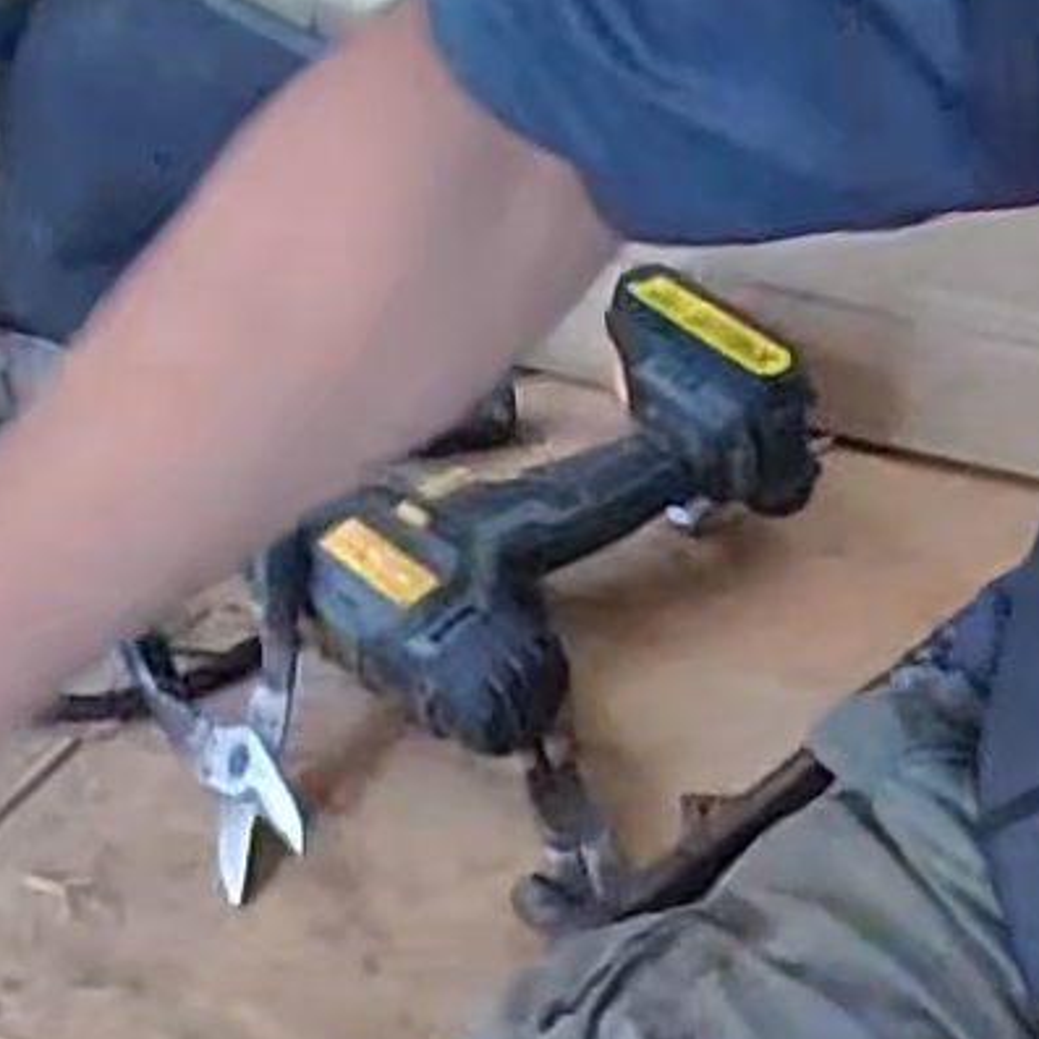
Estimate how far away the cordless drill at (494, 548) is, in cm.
63.4
